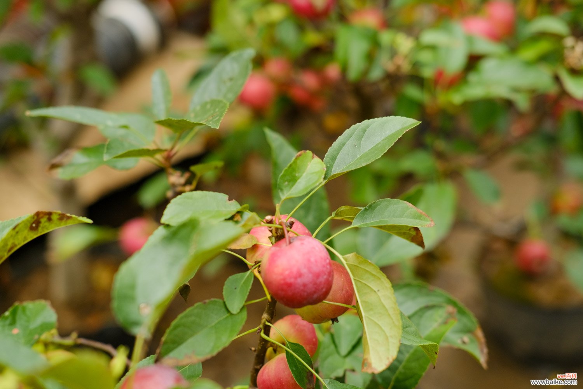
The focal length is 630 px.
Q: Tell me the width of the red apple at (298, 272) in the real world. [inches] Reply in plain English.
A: A gripper closing on the red apple at (298, 272) needs an opening of about 1.5 inches.
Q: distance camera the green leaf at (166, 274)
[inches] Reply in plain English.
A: Relative to the camera, the green leaf at (166, 274) sits at a depth of 11.8 inches.
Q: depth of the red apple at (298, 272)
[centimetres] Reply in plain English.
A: The z-distance from the camera to the red apple at (298, 272) is 33.3 centimetres.
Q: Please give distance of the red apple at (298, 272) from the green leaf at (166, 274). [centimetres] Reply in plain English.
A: The 3D distance between the red apple at (298, 272) and the green leaf at (166, 274) comes to 7.1 centimetres.
